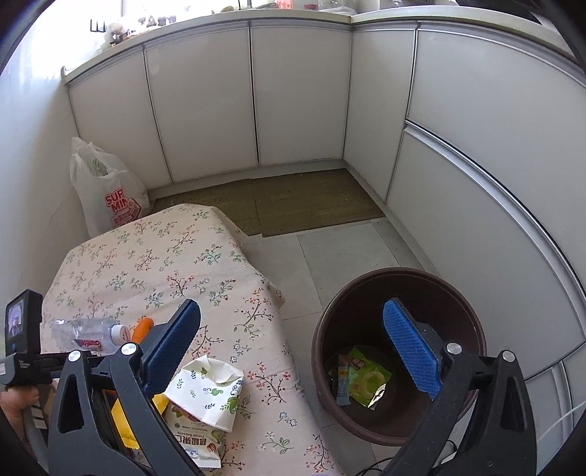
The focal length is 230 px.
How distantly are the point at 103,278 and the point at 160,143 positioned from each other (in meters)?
0.654

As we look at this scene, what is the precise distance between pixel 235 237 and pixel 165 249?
23.9 centimetres

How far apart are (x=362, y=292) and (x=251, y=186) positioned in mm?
810

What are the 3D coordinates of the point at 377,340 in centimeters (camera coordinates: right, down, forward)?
(19.6, 23.9, 46.6)

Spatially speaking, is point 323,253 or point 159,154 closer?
point 323,253

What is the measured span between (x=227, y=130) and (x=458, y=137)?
806 mm

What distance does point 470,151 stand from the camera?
0.354 m

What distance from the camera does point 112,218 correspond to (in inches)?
26.60

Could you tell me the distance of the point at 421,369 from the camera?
6.4 centimetres

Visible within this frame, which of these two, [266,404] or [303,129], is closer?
[266,404]

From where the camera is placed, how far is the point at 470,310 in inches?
9.94

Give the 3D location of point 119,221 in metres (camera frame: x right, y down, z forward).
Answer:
(-0.692, -0.070, 0.702)

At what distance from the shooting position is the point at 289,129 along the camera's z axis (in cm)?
87.5

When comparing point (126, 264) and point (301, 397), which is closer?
point (301, 397)

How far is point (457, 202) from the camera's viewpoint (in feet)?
1.411

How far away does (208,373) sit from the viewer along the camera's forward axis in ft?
0.718

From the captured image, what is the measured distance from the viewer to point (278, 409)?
210 millimetres
